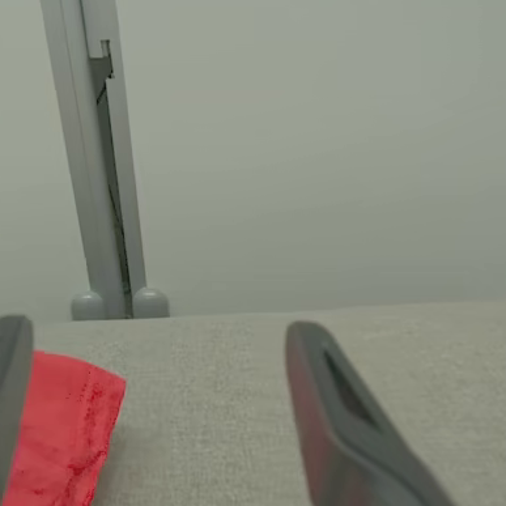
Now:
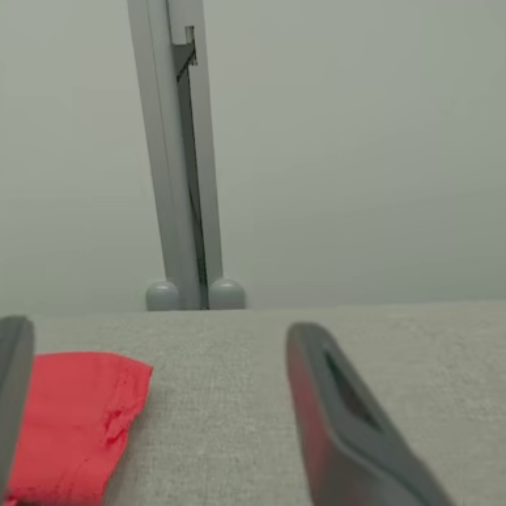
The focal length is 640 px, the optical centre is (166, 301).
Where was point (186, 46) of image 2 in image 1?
[103, 59]
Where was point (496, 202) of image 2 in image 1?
[402, 211]
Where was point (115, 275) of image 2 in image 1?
[38, 285]
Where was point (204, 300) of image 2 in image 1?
[128, 309]
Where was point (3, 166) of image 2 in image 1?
out of view
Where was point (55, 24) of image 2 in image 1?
out of view
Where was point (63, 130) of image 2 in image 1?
out of view
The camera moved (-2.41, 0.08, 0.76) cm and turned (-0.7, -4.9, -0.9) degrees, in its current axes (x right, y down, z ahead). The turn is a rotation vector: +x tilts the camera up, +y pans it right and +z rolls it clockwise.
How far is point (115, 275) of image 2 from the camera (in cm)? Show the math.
Match in image 1: (38, 285)
Lens distortion: small
With the camera's turn undone = (38, 285) rotated by (0.7, 4.9, 0.9) degrees = (94, 276)
Parallax in x = 94 - 115 = -21 px
Pixels from centre = 94 - 166 = -72 px
Depth = (focal length · move right - pixels from centre · move ahead) / parallax = (640 · (-2.41) - (-72) · 0.76) / (-21) = (-1542.4 - (-54.72)) / (-21) = -1487.68 / (-21) = 70.8 cm
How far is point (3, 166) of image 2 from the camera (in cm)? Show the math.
Match in image 1: out of view, so can't triangulate
Estimated depth ≈ 66.9 cm
